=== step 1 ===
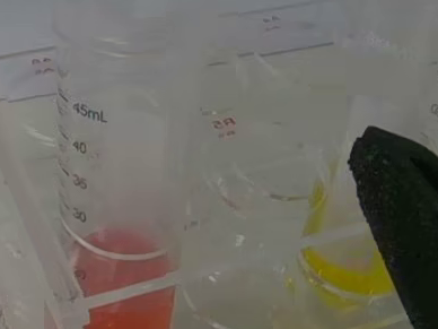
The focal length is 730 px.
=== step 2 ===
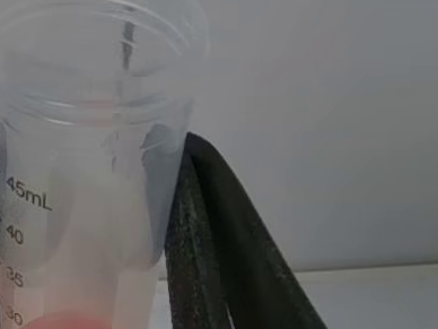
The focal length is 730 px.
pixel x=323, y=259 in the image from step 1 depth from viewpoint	22.0 cm.
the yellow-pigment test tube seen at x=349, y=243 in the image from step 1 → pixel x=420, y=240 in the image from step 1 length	10.2 cm.
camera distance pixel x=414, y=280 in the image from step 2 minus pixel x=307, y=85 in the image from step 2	8.3 cm.
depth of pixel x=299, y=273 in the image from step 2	47.6 cm.
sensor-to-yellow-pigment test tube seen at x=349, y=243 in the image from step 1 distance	21.3 cm.
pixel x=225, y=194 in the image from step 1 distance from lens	27.9 cm.
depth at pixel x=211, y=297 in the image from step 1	24.6 cm.
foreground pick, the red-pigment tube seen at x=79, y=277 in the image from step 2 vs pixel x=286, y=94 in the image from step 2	The red-pigment tube seen at x=79, y=277 in the image from step 2.
